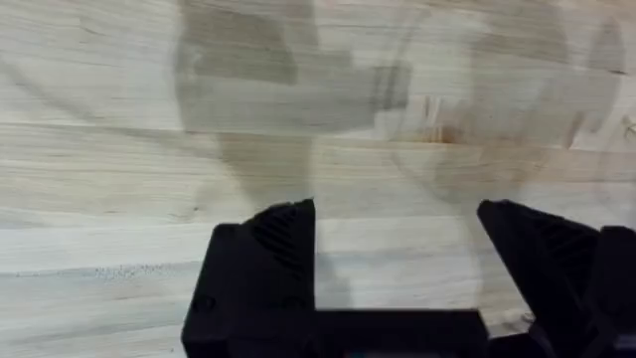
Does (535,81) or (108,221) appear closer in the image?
(108,221)

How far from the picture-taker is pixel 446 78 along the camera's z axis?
1.082 ft

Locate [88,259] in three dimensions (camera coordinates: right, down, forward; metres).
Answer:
(-0.204, 0.069, 0.326)

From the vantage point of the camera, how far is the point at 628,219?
1.775 feet

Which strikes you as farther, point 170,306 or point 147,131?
point 170,306

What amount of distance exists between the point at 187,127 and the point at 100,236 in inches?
5.03

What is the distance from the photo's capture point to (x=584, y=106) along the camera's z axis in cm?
39.6

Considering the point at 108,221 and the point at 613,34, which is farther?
the point at 613,34

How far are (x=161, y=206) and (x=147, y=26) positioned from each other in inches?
5.82

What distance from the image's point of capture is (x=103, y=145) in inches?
10.96

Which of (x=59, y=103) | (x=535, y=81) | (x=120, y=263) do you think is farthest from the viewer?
(x=535, y=81)

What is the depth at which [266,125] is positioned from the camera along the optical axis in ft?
1.005

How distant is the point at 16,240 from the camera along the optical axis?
0.978 feet

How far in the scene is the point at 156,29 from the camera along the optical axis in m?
0.248

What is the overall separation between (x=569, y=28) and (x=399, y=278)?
0.323 meters

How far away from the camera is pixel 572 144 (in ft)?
1.387

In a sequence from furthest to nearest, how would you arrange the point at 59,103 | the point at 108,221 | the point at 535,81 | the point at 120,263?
the point at 535,81, the point at 120,263, the point at 108,221, the point at 59,103

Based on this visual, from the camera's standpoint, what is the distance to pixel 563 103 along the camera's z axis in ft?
1.267

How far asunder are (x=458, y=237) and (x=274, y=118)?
287 mm

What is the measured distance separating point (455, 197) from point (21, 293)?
0.442 m

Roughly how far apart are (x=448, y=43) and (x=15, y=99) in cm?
33.3

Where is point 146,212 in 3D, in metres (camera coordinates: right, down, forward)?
(-0.148, 0.026, 0.317)

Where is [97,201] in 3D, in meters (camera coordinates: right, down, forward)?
(-0.180, 0.016, 0.300)
